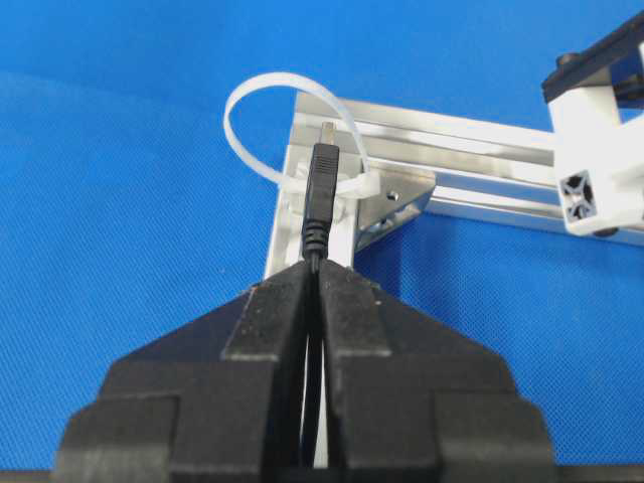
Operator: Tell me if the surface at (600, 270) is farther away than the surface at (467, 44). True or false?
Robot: false
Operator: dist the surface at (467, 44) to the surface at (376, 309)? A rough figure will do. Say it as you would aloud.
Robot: twenty-five centimetres
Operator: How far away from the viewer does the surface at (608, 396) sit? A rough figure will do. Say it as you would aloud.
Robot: twenty-three centimetres
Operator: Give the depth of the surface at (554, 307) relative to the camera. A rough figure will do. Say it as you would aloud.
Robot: twenty-five centimetres
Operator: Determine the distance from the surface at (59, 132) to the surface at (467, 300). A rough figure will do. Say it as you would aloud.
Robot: eighteen centimetres
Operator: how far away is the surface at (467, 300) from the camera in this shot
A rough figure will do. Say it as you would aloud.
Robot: twenty-five centimetres
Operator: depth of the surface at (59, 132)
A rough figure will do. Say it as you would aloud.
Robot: twenty-seven centimetres
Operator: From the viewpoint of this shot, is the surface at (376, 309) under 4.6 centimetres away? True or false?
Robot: false
